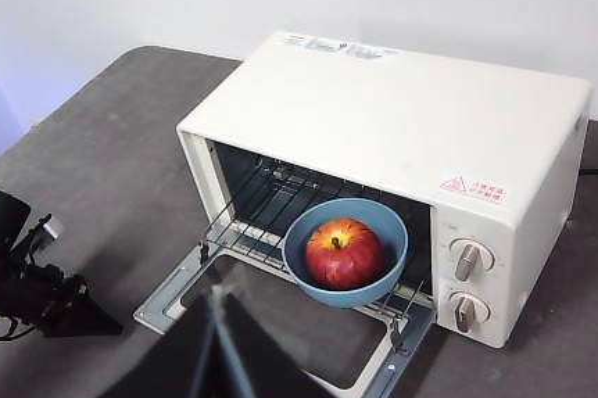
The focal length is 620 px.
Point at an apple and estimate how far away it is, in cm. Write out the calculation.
Position in the image: (343, 251)
Edges: (305, 254), (382, 254)
Apparent span = 382 - 305 = 77 px
True span ~ 7.1 cm
Distance = focal length * true span / apparent span = 620 * 7.1 / 77 = 57.2 cm
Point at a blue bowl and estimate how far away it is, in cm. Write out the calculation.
Position in the image: (375, 214)
Edges: (282, 253), (405, 253)
Apparent span = 405 - 282 = 123 px
True span ~ 11.8 cm
Distance = focal length * true span / apparent span = 620 * 11.8 / 123 = 59.5 cm
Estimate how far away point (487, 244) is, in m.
0.51
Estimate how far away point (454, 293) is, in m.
0.58
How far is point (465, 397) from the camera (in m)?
0.60
